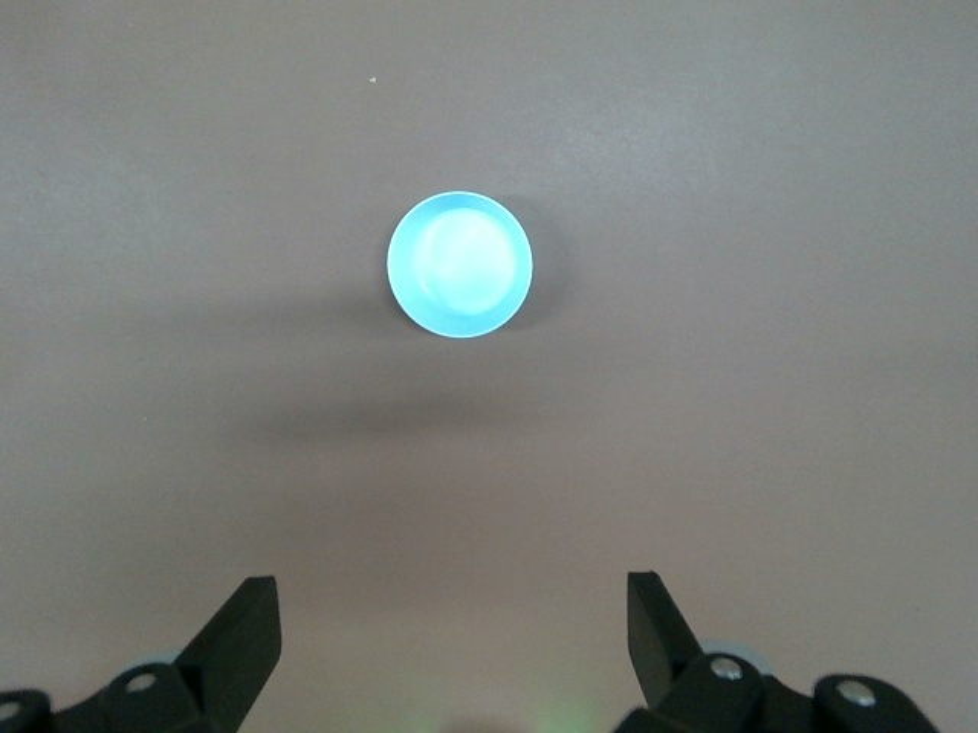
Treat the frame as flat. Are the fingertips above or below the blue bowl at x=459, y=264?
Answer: below
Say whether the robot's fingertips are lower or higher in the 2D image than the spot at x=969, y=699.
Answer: higher
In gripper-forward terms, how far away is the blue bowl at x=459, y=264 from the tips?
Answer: ~0.379 metres
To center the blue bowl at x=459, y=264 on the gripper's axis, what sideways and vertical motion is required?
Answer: left 0.016 metres; up 0.109 metres
